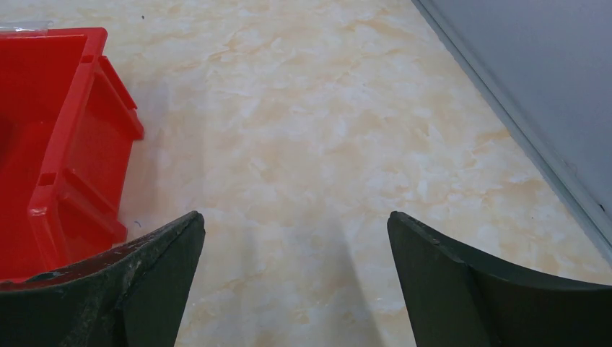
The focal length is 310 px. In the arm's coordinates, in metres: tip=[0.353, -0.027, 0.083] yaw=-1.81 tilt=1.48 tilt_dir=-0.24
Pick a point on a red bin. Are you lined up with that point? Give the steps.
Red bin: pixel (71, 128)
Spot straight below the gripper: (299, 266)
Offset right in the image ≈ -0.121 m
Offset up in the image ≈ 0.047 m
Image right, in the arm's axes = (cos(yaw), sin(yaw)) = (cos(-1.81), sin(-1.81)) = (-0.237, -0.972)
Image up, in the arm's axes = (-sin(yaw), cos(yaw)) = (0.972, -0.237)
Move = offset right · image right + offset up · image up = -0.121 · (-0.237, -0.972) + 0.047 · (0.972, -0.237) = (0.074, 0.106) m
Goal = tip + move = (0.353, -0.027) + (0.074, 0.106) = (0.427, 0.079) m
Distance to move = √(0.074² + 0.106²) = 0.129 m
Lined up (within 0.02 m)? 0.129 ≥ 0.02, so no
